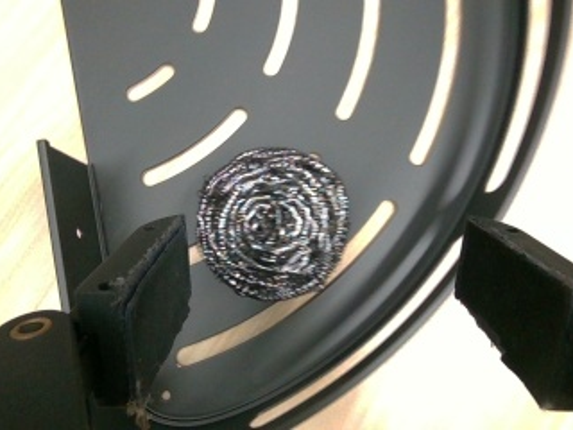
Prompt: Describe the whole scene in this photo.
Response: A silvery, coiled metal scourer rests on a dark surface with a curved raised rim and long slots cut through it. A pale, wood-like surface shows through the slots and around the edges. Black gripper jaws reach in from the left and right sides of the view.

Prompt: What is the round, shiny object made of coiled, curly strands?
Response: It is a metal scourer, the kind often called a steel-wool scrubber.

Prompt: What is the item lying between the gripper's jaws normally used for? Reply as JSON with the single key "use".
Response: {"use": "scrubbing stuck-on food and grime off pots and pans"}

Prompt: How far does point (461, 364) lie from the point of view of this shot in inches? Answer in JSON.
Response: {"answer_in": 6.8}

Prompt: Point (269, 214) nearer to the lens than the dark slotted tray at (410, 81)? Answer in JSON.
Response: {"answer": true}

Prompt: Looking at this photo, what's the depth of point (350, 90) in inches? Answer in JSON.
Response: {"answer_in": 7.3}

